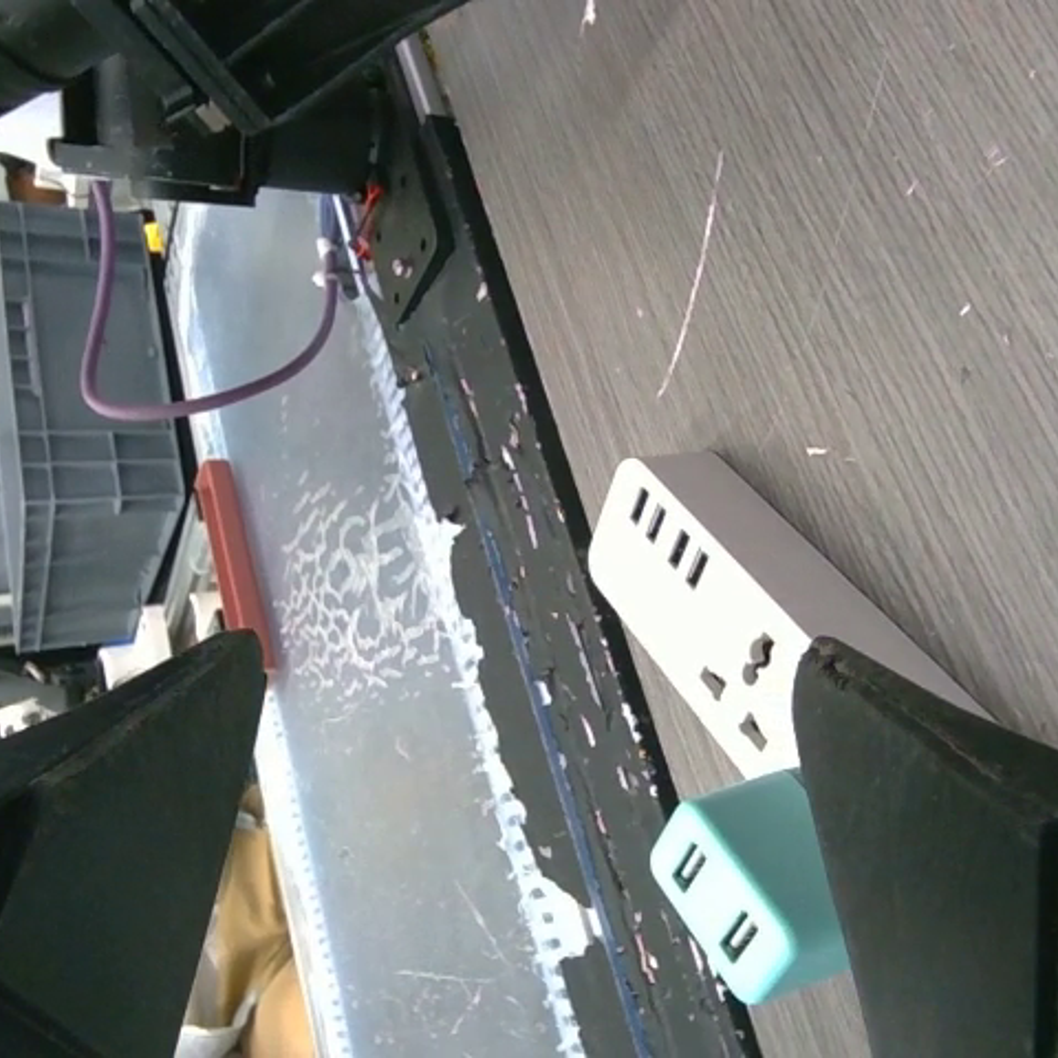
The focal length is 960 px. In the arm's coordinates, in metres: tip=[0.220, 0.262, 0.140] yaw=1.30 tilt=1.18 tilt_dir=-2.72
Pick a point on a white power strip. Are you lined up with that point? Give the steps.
White power strip: pixel (724, 589)
Going straight down, the gripper lands at: (1004, 592)
Error right in the image: about -0.064 m
Error up in the image: about -0.004 m
Image right, in the arm's axes = (cos(yaw), sin(yaw)) = (cos(1.30), sin(1.30)) = (0.267, 0.964)
Image up, in the arm's axes = (-sin(yaw), cos(yaw)) = (-0.964, 0.267)
Move = error right * image right + error up * image up = -0.064 * (0.267, 0.964) + (-0.004) * (-0.964, 0.267) = (-0.013, -0.063) m
Target = tip + move = (0.220, 0.262) + (-0.013, -0.063) = (0.207, 0.199) m
Length of the move = sqrt((-0.013)^2 + (-0.063)^2) = 0.064 m
Lined up (within 0.02 m)? 0.064 >= 0.02, so no
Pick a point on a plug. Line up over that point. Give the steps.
Plug: pixel (735, 860)
Going straight down, the gripper lands at: (1004, 592)
Error right in the image: about -0.014 m
Error up in the image: about -0.052 m
Image right, in the arm's axes = (cos(yaw), sin(yaw)) = (cos(1.30), sin(1.30)) = (0.267, 0.964)
Image up, in the arm's axes = (-sin(yaw), cos(yaw)) = (-0.964, 0.267)
Move = error right * image right + error up * image up = -0.014 * (0.267, 0.964) + (-0.052) * (-0.964, 0.267) = (0.046, -0.027) m
Target = tip + move = (0.220, 0.262) + (0.046, -0.027) = (0.266, 0.235) m
Length of the move = sqrt(0.046^2 + (-0.027)^2) = 0.053 m
Lined up to begin with (within 0.02 m)? 0.053 >= 0.02, so no
